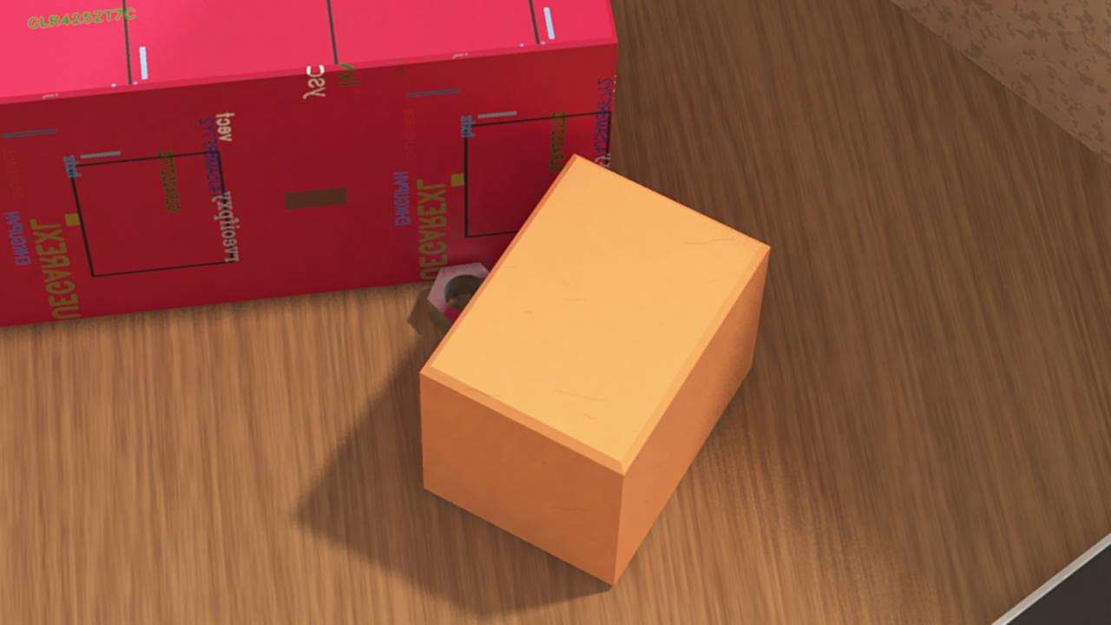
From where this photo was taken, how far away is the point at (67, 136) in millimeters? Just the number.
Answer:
476
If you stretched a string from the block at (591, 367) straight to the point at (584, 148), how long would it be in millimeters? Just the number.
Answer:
49
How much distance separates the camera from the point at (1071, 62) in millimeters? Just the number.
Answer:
539
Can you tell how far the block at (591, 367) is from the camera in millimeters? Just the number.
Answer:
471
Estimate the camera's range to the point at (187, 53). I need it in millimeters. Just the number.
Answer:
472
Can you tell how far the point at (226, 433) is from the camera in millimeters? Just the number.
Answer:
512
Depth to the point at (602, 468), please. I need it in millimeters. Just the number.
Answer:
463
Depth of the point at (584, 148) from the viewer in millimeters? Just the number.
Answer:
501
